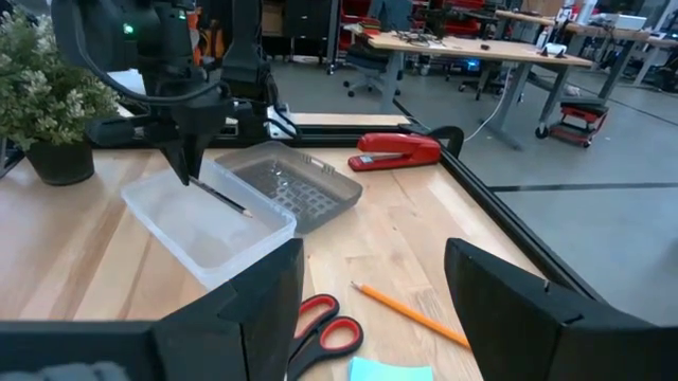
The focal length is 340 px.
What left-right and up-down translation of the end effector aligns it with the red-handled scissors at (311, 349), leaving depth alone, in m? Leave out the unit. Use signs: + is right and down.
-0.037, 0.191
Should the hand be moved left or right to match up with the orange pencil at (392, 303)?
right
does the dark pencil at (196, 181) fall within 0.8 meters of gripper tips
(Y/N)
Y
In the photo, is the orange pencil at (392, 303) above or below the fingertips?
below
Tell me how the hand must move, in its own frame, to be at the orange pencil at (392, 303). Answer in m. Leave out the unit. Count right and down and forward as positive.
0.046, 0.189, 0.212
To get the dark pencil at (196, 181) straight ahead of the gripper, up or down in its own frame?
down
